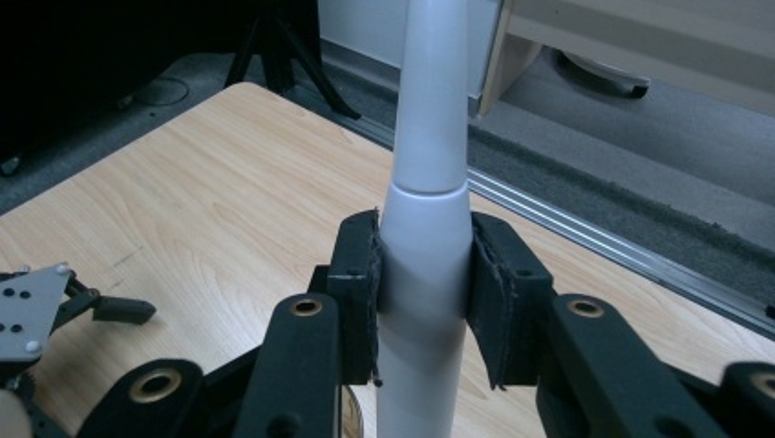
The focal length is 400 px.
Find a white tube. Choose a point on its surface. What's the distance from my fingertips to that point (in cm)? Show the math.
Where the fingertips would meet: pixel (418, 241), depth ≈ 11.2 cm
White tube: pixel (426, 218), depth ≈ 8.3 cm
Ahead = object depth - fingertip depth = 8.3 - 11.2 = -2.9 cm
Right of the fingertips ≈ -0.1 cm
Down from the fingertips ≈ -0.7 cm
Straight-line distance = √(ahead² + right² + down²) = √((-2.9)² + (-0.1)² + (-0.7)²) = 3.0 cm
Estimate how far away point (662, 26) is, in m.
1.027
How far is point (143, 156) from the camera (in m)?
0.467
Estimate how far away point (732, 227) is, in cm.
117.9
